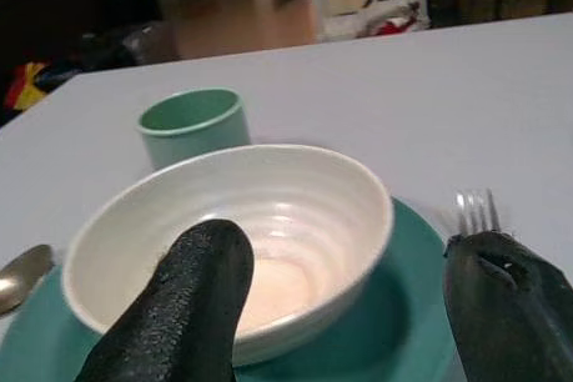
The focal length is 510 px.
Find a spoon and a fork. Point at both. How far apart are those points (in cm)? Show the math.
Spoon: pixel (9, 288), depth ≈ 32.1 cm
Fork: pixel (478, 216), depth ≈ 30.8 cm
Difference across the image ≈ 29.7 cm
Depth difference = 32.1 - 30.8 = 1.3 cm
Distance = √(difference across the image² + depth difference²) = √(29.7² + 1.3²) = 29.7 cm
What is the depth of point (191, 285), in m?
0.072
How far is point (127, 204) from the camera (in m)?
0.277
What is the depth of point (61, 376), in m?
0.244
